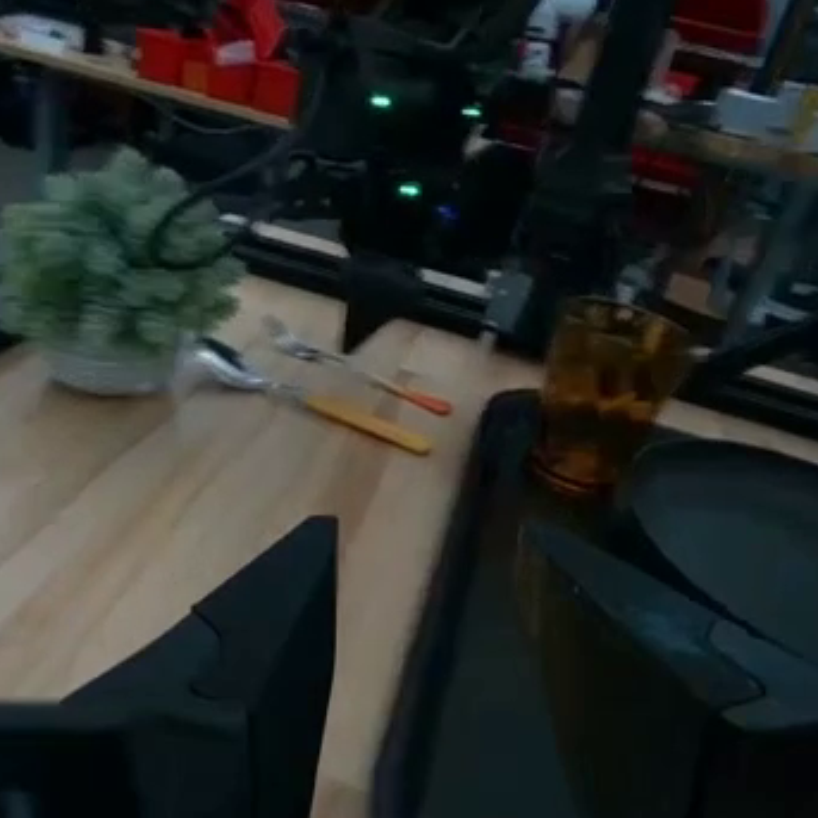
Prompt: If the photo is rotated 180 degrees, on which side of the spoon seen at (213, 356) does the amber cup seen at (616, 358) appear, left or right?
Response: left

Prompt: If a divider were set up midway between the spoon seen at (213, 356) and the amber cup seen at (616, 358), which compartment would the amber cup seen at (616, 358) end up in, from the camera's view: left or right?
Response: right

